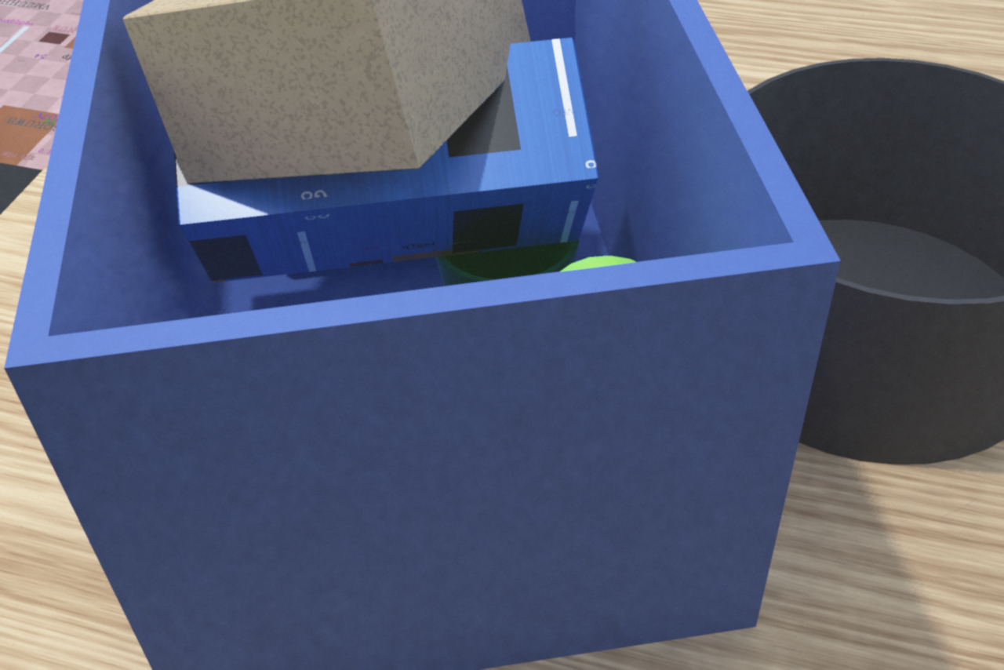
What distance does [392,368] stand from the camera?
0.370m

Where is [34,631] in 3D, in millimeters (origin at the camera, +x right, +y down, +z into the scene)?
(-216, 137, 533)

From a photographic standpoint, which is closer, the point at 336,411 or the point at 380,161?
the point at 336,411

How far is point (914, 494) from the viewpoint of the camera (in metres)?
0.571

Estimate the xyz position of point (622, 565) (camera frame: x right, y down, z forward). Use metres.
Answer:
(0.049, 0.094, 0.470)

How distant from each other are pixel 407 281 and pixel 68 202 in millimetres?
304

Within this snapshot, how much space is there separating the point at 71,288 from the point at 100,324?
0.033m

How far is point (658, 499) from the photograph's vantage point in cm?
44.2

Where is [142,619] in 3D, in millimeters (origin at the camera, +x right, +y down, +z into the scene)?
(-139, 110, 446)

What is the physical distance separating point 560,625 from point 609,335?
17.4 centimetres

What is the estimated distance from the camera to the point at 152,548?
1.367ft

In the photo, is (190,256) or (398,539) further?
(190,256)

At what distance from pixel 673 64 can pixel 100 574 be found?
35.7cm

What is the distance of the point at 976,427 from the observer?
22.43 inches

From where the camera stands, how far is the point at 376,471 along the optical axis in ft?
1.330

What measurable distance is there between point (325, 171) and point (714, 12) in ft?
1.724

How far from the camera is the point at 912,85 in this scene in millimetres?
647

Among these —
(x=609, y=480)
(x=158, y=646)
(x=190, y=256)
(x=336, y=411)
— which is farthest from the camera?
(x=190, y=256)

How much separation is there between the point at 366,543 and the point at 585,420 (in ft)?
0.324

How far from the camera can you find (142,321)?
1.592 ft

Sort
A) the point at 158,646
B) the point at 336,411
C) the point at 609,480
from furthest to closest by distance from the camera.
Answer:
the point at 158,646 → the point at 609,480 → the point at 336,411

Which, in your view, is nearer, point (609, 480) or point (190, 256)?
point (609, 480)

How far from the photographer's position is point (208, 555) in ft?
1.391
